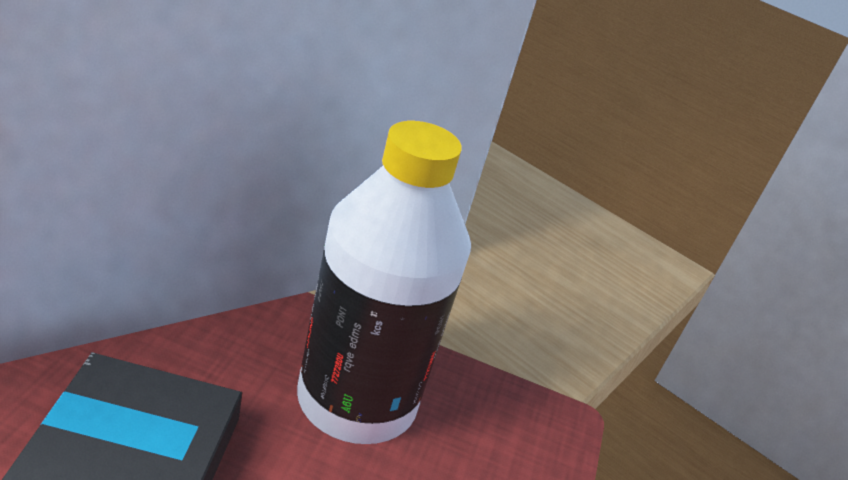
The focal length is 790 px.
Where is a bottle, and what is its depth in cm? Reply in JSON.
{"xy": [385, 290], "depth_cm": 32.0}
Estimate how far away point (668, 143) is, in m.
2.495
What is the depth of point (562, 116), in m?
2.475
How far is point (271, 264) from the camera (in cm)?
42.4
